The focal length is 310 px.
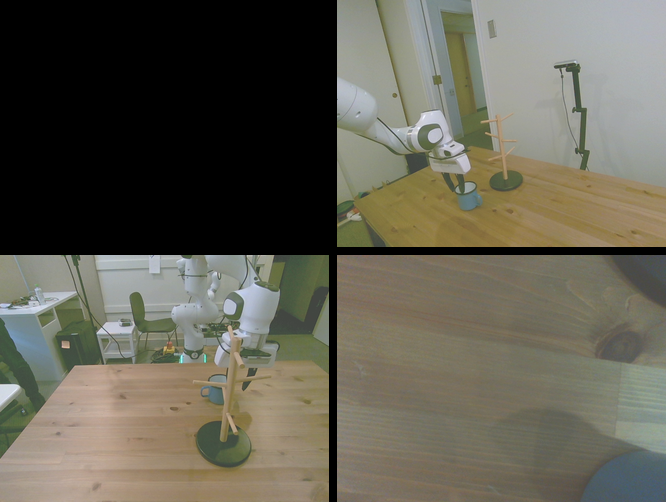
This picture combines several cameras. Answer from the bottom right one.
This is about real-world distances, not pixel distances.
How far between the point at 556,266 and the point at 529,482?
0.432 ft

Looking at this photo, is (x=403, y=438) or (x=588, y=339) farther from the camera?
(x=588, y=339)

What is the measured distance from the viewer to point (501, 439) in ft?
0.590

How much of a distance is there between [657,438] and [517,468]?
0.089m

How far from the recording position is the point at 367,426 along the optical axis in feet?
0.560

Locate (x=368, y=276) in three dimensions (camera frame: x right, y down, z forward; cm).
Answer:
(-7.5, -6.0, 17.9)

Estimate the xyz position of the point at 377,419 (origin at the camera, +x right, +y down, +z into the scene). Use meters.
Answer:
(-0.067, 0.021, 0.172)

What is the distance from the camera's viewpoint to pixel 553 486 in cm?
18.1

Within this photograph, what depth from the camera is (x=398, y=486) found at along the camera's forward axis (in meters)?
0.170

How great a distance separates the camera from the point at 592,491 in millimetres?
175

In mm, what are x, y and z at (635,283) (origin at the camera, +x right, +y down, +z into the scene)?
(86, -62, 198)

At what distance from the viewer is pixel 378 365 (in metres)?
0.175

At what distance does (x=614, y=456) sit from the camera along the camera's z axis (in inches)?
7.39

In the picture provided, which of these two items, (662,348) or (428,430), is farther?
(662,348)

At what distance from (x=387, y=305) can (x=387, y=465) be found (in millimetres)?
90

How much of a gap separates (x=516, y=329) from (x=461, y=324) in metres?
0.033

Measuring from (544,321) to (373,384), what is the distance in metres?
0.106

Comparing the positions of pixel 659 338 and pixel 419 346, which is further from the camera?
pixel 659 338

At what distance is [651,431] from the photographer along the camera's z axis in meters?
0.192

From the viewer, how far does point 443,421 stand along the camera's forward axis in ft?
0.578

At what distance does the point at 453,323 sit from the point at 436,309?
1.2cm
